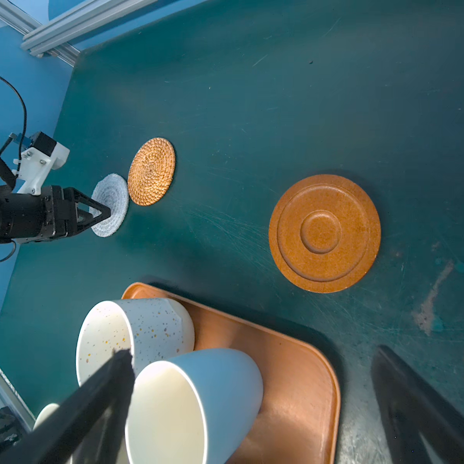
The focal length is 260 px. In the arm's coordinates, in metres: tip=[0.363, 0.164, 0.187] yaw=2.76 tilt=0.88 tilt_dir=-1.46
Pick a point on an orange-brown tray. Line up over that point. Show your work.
Orange-brown tray: at (292, 434)
Going straight down, the gripper lands at: (338, 321)
Offset right in the picture: about -0.049 m
Offset up in the picture: about -0.093 m
Picture right, in the arm's axes = (cos(yaw), sin(yaw)) = (cos(2.76), sin(2.76)) = (-0.928, 0.372)
Picture up, in the arm's axes = (-sin(yaw), cos(yaw)) = (-0.372, -0.928)
Move = offset right * picture right + offset up * picture up = -0.049 * (-0.928, 0.372) + (-0.093) * (-0.372, -0.928) = (0.080, 0.068) m
Goal = tip + move = (0.363, 0.164) + (0.080, 0.068) = (0.443, 0.232) m
Length of the move = sqrt(0.080^2 + 0.068^2) = 0.105 m
Lined up already (within 0.02 m)? 0.105 >= 0.02, so no
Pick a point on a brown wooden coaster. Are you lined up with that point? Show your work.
Brown wooden coaster: at (326, 226)
Going straight down, the gripper lands at: (338, 321)
Offset right in the picture: about -0.002 m
Offset up in the picture: about 0.083 m
Picture right, in the arm's axes = (cos(yaw), sin(yaw)) = (cos(2.76), sin(2.76)) = (-0.928, 0.372)
Picture up, in the arm's axes = (-sin(yaw), cos(yaw)) = (-0.372, -0.928)
Move = offset right * picture right + offset up * picture up = -0.002 * (-0.928, 0.372) + 0.083 * (-0.372, -0.928) = (-0.029, -0.078) m
Goal = tip + move = (0.363, 0.164) + (-0.029, -0.078) = (0.334, 0.086) m
Length of the move = sqrt((-0.029)^2 + (-0.078)^2) = 0.083 m
Lined up (within 0.02 m)? 0.083 >= 0.02, so no
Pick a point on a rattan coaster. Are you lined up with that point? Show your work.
Rattan coaster: at (153, 165)
Going straight down, the gripper lands at: (338, 321)
Offset right in the picture: about -0.265 m
Offset up in the picture: about 0.210 m
Picture right, in the arm's axes = (cos(yaw), sin(yaw)) = (cos(2.76), sin(2.76)) = (-0.928, 0.372)
Picture up, in the arm's axes = (-sin(yaw), cos(yaw)) = (-0.372, -0.928)
Move = offset right * picture right + offset up * picture up = -0.265 * (-0.928, 0.372) + 0.210 * (-0.372, -0.928) = (0.168, -0.293) m
Goal = tip + move = (0.363, 0.164) + (0.168, -0.293) = (0.531, -0.129) m
Length of the move = sqrt(0.168^2 + (-0.293)^2) = 0.338 m
Lined up (within 0.02 m)? 0.338 >= 0.02, so no
